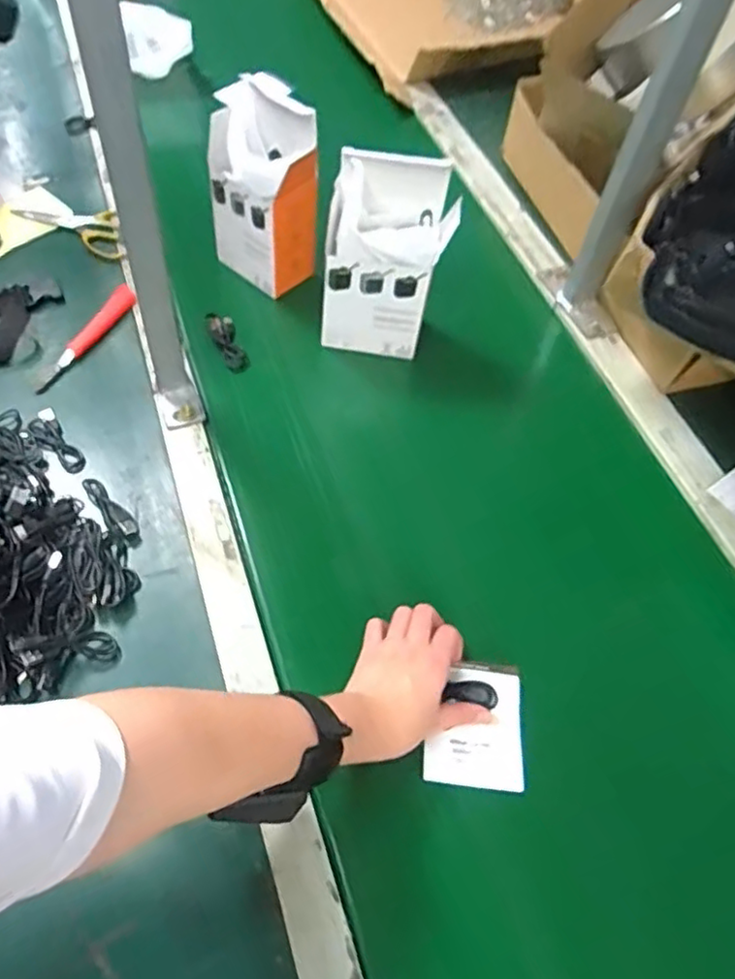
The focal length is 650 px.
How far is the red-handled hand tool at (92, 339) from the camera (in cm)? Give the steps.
Opposite edges: (132, 289), (39, 395)
True size across the line of sight ≈ 15.0 cm
Size in pixels = √((132 - 39)² + (395 - 289)²) = 141 px
Depth = focal length × true size / size in pixels = 650 × 15.0 / 141 = 69.1 cm
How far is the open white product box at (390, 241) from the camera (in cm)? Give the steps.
Opposite edges: (400, 154), (372, 355)
True size across the line of sight ≈ 19.5 cm
Size in pixels = √((400 - 372)² + (355 - 154)²) = 203 px
Depth = focal length × true size / size in pixels = 650 × 19.5 / 203 = 62.4 cm
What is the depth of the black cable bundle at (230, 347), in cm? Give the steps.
Opposite edges: (214, 313), (239, 372)
True size across the line of sight ≈ 6.8 cm
Size in pixels = √((239 - 214)² + (372 - 313)²) = 64 px
Depth = focal length × true size / size in pixels = 650 × 6.8 / 64 = 69.1 cm
